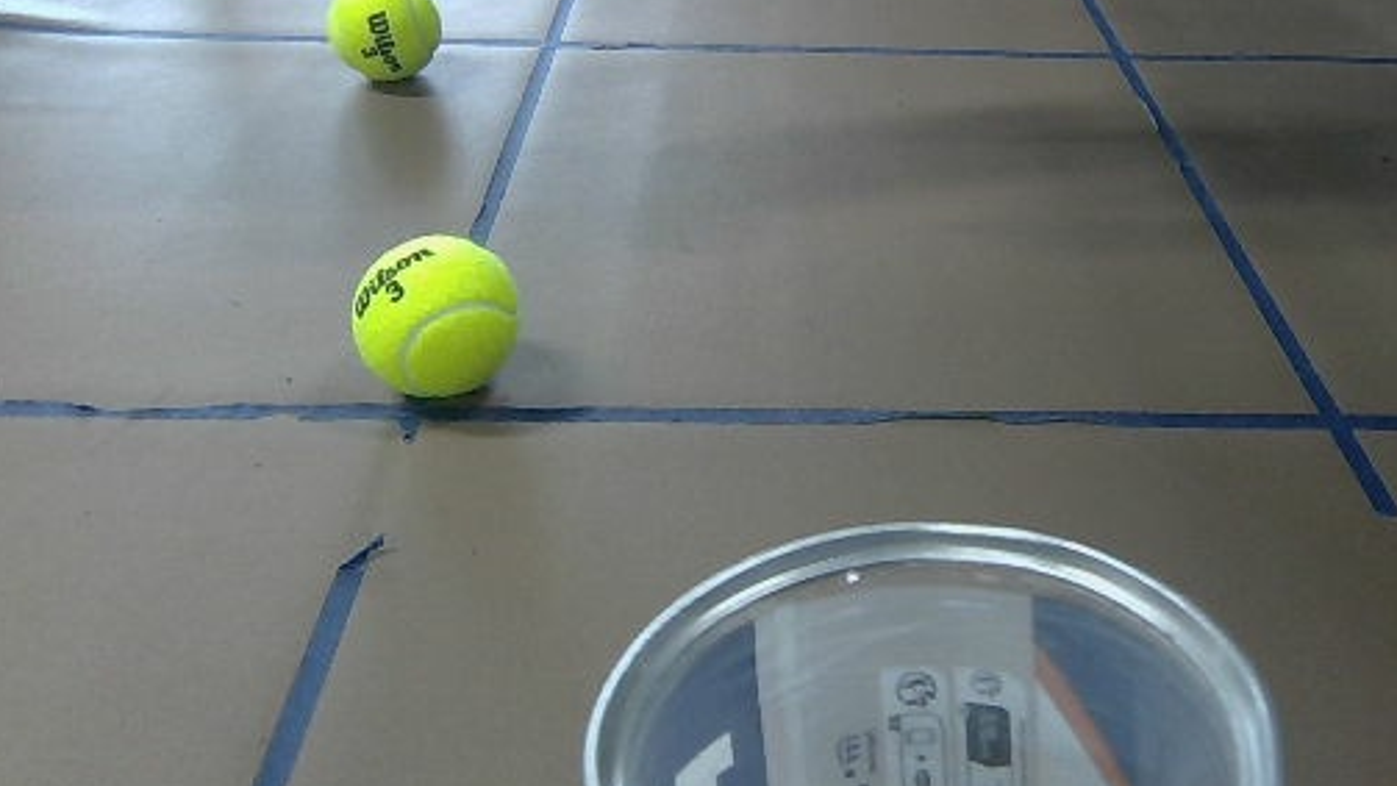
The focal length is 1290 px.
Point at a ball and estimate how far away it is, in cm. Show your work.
Location: (434, 304)
Endpoints: (354, 315), (517, 315)
Size in the image = 517 − 354 = 163 px
True size ≈ 6.5 cm
Distance = focal length × true size / size in the image = 1290 × 6.5 / 163 = 51.4 cm
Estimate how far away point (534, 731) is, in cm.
41.2
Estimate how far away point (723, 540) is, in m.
0.489
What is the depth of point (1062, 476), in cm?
52.8
